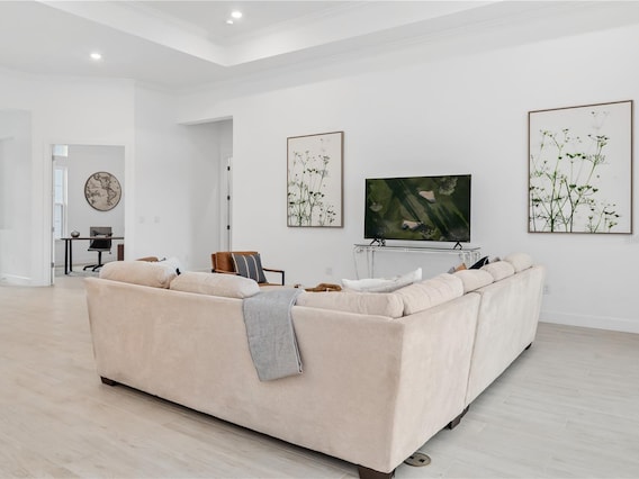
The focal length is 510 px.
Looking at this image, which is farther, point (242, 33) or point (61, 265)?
point (61, 265)

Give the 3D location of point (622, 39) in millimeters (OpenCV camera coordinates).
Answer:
(2979, -1963, 5108)

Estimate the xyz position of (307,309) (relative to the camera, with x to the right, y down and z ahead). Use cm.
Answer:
(-5, 31, 225)

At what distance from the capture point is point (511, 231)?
5680mm

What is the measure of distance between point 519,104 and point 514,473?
439 cm

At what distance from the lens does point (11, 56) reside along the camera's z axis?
22.6 ft

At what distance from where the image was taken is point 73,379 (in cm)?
341

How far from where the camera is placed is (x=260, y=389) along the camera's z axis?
2.44 metres

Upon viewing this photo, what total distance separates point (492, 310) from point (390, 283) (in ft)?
2.28

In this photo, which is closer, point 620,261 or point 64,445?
point 64,445

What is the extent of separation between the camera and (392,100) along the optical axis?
21.2 feet

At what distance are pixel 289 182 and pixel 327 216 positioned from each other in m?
0.85

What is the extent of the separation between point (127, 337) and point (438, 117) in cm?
449

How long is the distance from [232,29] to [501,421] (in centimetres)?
600

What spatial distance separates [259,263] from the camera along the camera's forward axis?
19.3 ft

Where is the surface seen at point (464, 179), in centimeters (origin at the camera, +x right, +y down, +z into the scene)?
(160, -67, 570)

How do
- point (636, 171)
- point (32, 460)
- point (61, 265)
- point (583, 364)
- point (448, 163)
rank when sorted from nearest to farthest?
point (32, 460)
point (583, 364)
point (636, 171)
point (448, 163)
point (61, 265)

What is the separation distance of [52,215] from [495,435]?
7.64 m

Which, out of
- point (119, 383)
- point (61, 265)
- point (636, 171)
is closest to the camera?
point (119, 383)

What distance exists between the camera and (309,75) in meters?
7.18

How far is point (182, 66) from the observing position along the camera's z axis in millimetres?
7387

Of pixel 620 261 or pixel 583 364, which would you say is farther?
pixel 620 261

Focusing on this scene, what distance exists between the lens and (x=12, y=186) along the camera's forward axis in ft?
27.1
